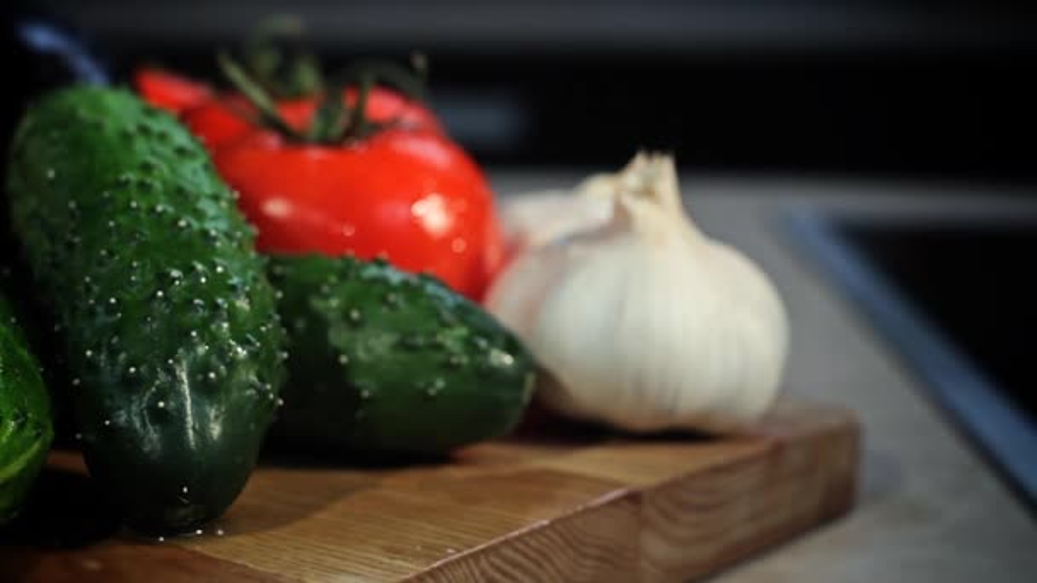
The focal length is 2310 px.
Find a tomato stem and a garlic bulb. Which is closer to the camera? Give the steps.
Tomato stem: at (256, 98), depth ≈ 49.7 cm
Garlic bulb: at (647, 316), depth ≈ 44.7 cm
Comparison: 44.7 < 49.7
Answer: garlic bulb
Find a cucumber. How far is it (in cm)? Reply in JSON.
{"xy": [149, 302], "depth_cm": 38.2}
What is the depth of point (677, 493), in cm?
42.5
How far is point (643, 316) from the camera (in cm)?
44.8
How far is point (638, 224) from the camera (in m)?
0.461
